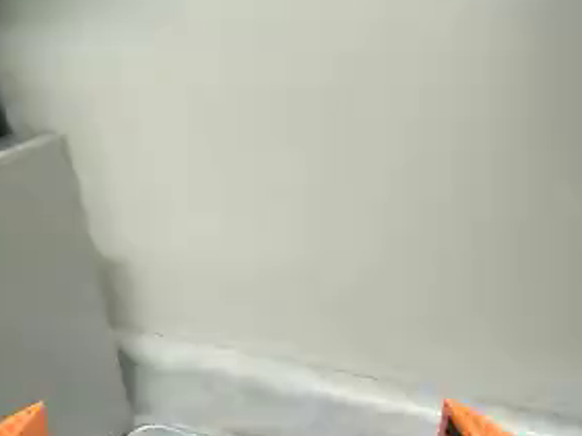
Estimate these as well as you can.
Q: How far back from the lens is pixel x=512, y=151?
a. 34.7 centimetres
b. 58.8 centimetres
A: a. 34.7 centimetres
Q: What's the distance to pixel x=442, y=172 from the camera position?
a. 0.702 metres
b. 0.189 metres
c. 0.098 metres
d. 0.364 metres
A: d. 0.364 metres
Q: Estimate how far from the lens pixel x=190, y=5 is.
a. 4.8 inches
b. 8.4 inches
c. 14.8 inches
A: c. 14.8 inches
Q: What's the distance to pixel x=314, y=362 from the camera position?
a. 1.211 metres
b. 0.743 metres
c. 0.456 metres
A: c. 0.456 metres
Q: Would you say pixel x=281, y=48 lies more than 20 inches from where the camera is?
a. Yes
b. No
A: b. No
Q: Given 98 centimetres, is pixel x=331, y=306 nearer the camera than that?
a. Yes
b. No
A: a. Yes
